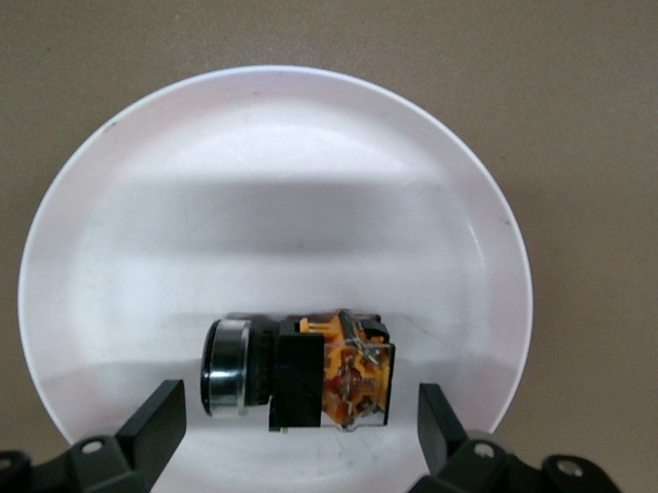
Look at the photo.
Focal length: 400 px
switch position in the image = (x=298, y=380)
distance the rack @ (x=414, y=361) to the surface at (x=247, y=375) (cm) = Not in this picture
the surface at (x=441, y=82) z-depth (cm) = 14
